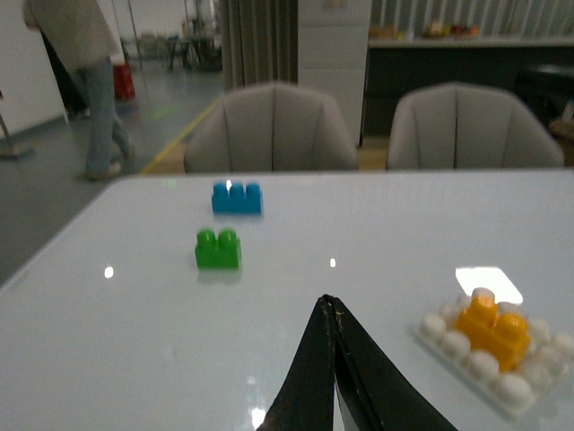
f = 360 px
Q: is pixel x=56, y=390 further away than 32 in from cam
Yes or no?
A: no
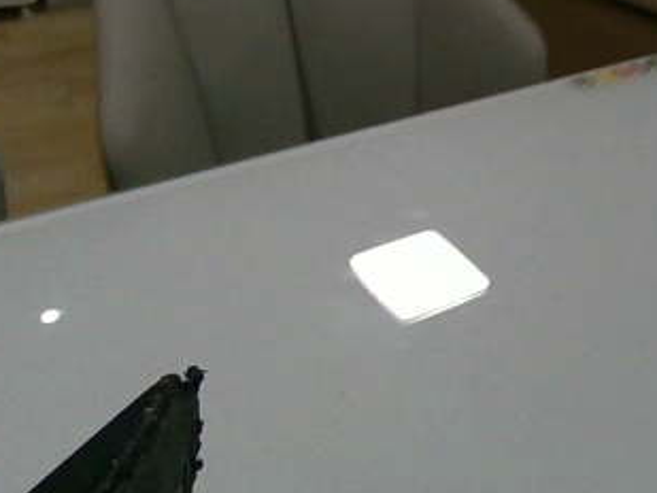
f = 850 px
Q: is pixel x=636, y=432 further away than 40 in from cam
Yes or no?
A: no
